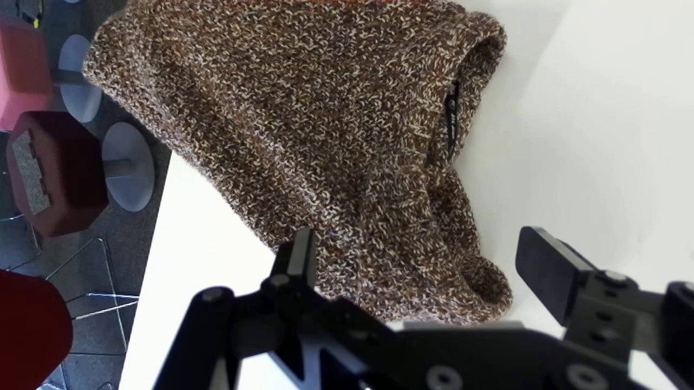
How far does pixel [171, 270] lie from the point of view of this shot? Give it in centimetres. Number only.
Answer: 52.6
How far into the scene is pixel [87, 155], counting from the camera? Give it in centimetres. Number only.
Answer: 150.9
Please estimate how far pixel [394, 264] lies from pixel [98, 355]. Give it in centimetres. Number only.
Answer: 280.5
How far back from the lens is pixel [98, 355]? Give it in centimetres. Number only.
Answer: 234.9
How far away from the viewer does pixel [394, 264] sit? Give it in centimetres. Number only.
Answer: 23.6
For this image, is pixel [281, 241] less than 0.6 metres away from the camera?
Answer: yes
